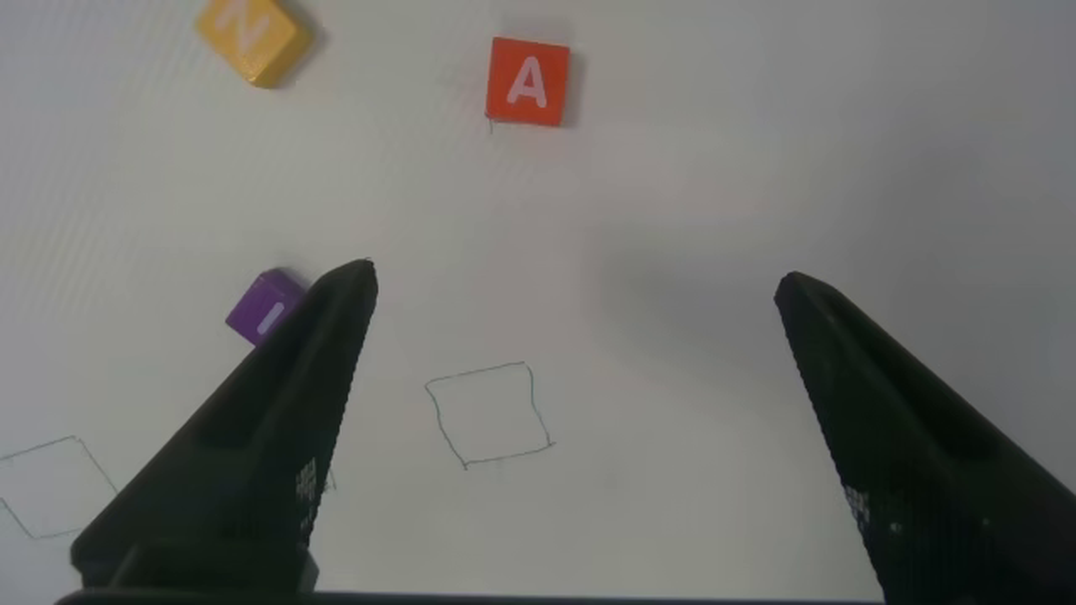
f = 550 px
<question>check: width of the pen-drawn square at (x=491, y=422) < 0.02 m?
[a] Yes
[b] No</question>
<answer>b</answer>
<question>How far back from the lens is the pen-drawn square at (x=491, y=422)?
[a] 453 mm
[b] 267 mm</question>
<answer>b</answer>
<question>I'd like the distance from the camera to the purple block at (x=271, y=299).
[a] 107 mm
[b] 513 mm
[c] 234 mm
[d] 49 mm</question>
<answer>c</answer>
